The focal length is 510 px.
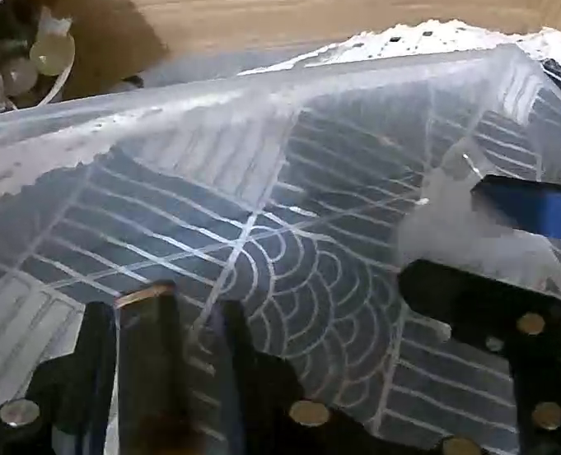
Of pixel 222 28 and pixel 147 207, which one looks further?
pixel 222 28

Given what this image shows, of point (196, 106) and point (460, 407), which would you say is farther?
point (196, 106)

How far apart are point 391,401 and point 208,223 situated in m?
0.102

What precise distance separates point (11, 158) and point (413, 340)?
0.555ft

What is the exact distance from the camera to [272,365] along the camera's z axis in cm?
9.8

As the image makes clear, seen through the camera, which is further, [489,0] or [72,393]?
[489,0]

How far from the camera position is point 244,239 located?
20.4cm

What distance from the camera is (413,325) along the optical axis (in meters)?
0.199

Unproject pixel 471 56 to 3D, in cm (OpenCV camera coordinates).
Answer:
(8.6, -7.0, 19.9)

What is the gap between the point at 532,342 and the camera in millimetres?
110

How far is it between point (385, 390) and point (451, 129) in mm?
142

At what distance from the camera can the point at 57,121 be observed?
12.9 centimetres

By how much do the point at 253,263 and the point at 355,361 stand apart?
0.055 m

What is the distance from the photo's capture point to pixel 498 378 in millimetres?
193

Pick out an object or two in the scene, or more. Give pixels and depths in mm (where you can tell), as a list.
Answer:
- small dark box (155,399): 94 mm
- clear plastic bin (35,185)

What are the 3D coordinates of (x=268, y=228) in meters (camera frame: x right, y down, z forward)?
(-0.005, 0.000, 0.210)

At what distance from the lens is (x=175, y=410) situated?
0.306 feet

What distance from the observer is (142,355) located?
10.2cm
